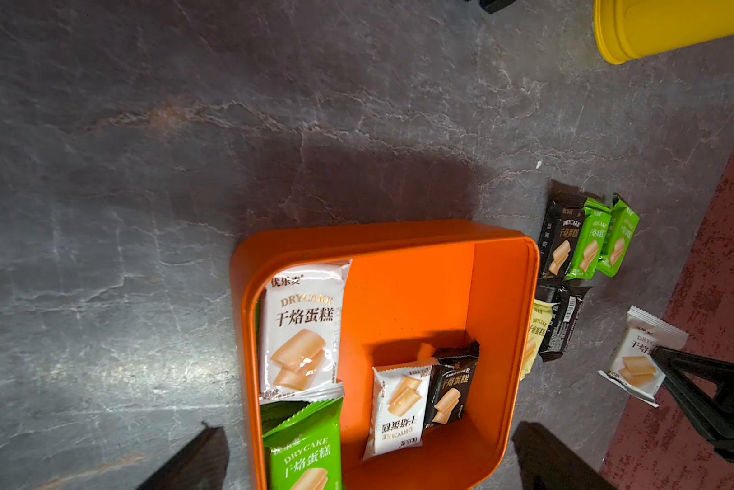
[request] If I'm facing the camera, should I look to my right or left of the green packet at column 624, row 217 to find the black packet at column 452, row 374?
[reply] right
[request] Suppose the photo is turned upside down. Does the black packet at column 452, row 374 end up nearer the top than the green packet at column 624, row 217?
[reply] yes
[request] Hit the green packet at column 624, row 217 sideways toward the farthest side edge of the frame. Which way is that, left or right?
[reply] left
